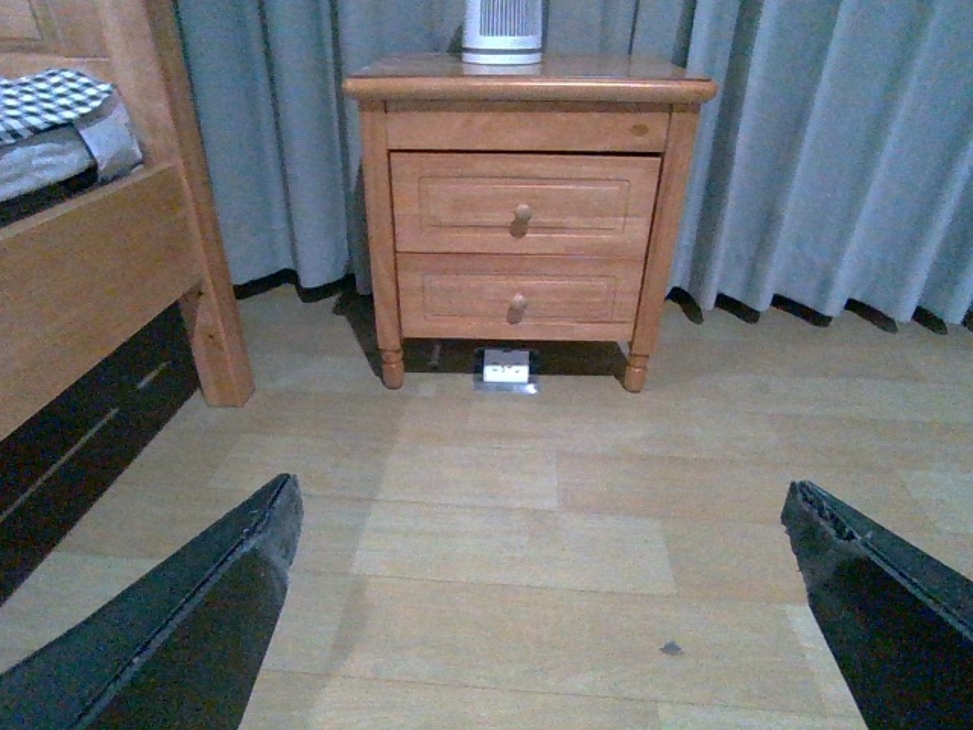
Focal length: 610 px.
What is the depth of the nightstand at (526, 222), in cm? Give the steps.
Real size ≈ 43.9 cm
Endpoints: (369, 219), (677, 225)
Apparent size = √((677 - 369)² + (225 - 219)²) = 308 px
Distance = focal length × real size / apparent size = 610 × 43.9 / 308 = 86.9 cm
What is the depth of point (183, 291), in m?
0.814
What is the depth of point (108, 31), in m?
0.696
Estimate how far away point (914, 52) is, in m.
0.912
